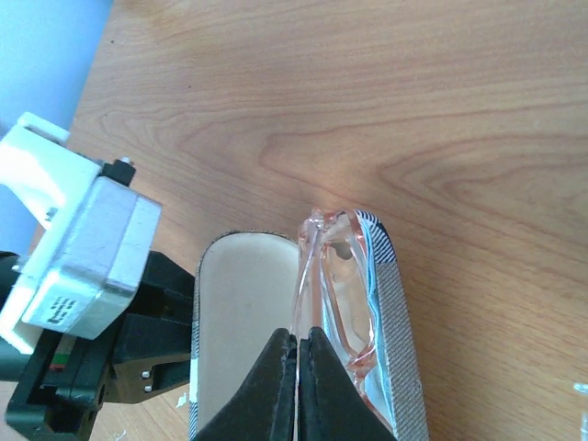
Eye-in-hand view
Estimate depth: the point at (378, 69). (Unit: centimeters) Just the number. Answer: 19.9
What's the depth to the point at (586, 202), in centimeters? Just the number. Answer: 12.9
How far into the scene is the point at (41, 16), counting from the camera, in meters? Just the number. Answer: 0.519
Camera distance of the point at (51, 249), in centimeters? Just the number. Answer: 10.3
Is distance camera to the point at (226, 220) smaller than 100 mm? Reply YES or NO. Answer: NO
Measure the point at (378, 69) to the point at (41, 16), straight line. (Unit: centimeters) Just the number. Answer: 56.5
